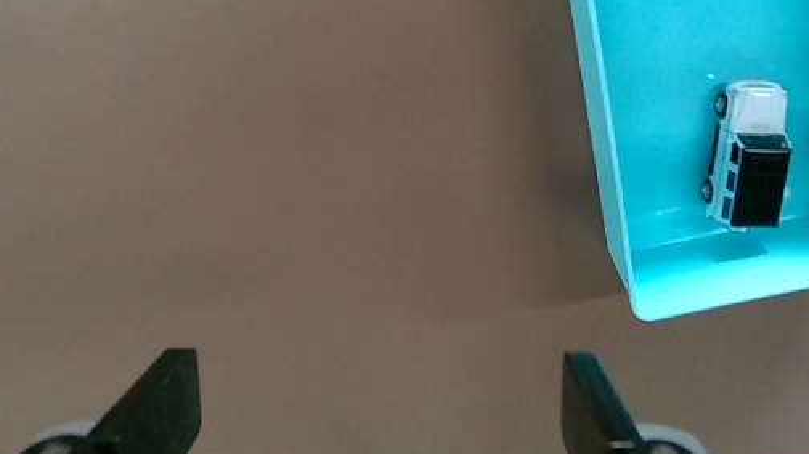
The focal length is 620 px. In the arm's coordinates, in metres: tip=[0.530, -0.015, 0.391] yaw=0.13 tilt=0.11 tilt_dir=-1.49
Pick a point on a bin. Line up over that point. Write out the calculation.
Bin: at (601, 138)
Going straight down, the gripper lands at: (412, 106)
Error right in the image ≈ 0.152 m
Error up in the image ≈ -0.019 m
Image right, in the arm's axes = (cos(yaw), sin(yaw)) = (cos(0.13), sin(0.13)) = (0.992, 0.130)
Image up, in the arm's axes = (-sin(yaw), cos(yaw)) = (-0.130, 0.992)
Move = error right × image right + error up × image up = 0.152 × (0.992, 0.130) + (-0.019) × (-0.130, 0.992) = (0.153, 0.001) m
Target = tip + move = (0.530, -0.015) + (0.153, 0.001) = (0.683, -0.014) m
Distance to move = √(0.153² + 0.001²) = 0.153 m
Lined up before moving (within 0.02 m)? 0.153 ≥ 0.02, so no
